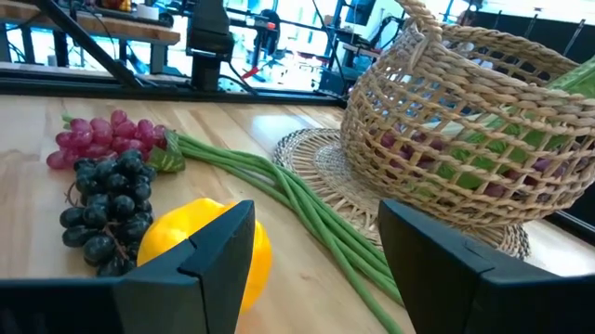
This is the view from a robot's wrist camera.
<question>For point (x=575, y=82) and point (x=338, y=156), whose distance to the camera is larger?</question>
<answer>Point (x=338, y=156).</answer>
<question>For point (x=51, y=86) and point (x=528, y=212), whose distance to the camera is larger?</question>
<answer>Point (x=51, y=86).</answer>
<question>For point (x=25, y=180) and point (x=315, y=309), whose distance to the camera is larger?</question>
<answer>Point (x=25, y=180).</answer>
<question>Please report the distance between the lens and point (x=150, y=171).</question>
<answer>29.1 cm.</answer>
<question>Calculate the distance from point (x=575, y=82) to point (x=528, y=212).</question>
<answer>13.9 cm.</answer>
<question>what's the real distance point (x=315, y=309) to point (x=51, y=86)</question>
<answer>52.2 cm.</answer>
<question>Based on this photo, what's the distance between point (x=338, y=156) and point (x=150, y=171)?</question>
<answer>30.1 cm.</answer>
